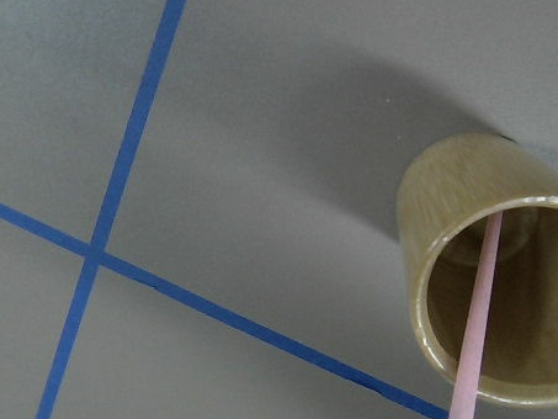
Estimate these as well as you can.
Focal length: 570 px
How far from the camera would you say pixel 83,271 is?
Answer:
approximately 14.6 inches
how far away is pixel 546,377 from the camera in this shot
Answer:
approximately 8.3 inches
In the actual world, pixel 302,378 is how far from pixel 11,217?
Answer:
approximately 8.5 inches
Pixel 251,374 to pixel 83,271, how far?
Answer:
approximately 5.1 inches
What is the true 3D distance from pixel 10,323 to pixel 361,356?
Answer:
approximately 9.5 inches
